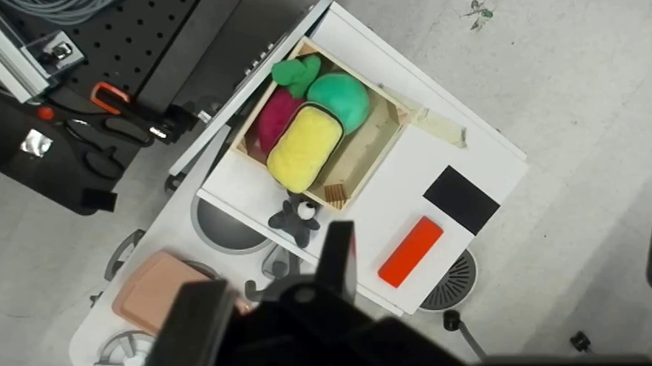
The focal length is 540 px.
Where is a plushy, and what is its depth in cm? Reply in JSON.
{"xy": [305, 148], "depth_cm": 49.3}
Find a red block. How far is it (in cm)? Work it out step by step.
Position in the image: (411, 252)
Opposite edges: (385, 282), (434, 222)
Span in the image = sqrt((434 - 385)**2 + (282 - 222)**2) = 77 px
True span ~ 9.2 cm
Distance = focal length * true span / span in the image = 540 * 9.2 / 77 = 64.5 cm
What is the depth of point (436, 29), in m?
1.371
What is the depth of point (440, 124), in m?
0.612
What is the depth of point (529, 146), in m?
1.481
